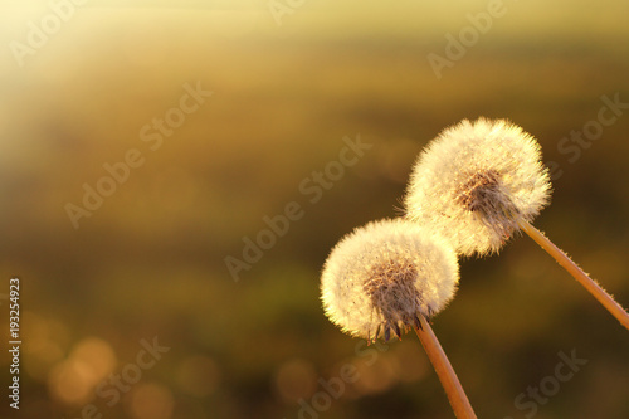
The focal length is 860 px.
Query: Tell me how far into the scene the white fluffy dandelion @ (394, 290) sits, measured from the camera.
Result: around 27.5 cm
Query: Looking at the white fluffy dandelion @ (394, 290), how wide is it?
Result: around 4.4 cm
Query: How far is the slender stem @ (444, 371) from where the picture was taken?
Result: around 24.9 cm
Query: the slender stem @ (444, 371) how wide
Result: around 0.5 cm
Query: The slender stem @ (444, 371) from the white fluffy dandelion @ (394, 290), distance?
Result: around 3.6 cm
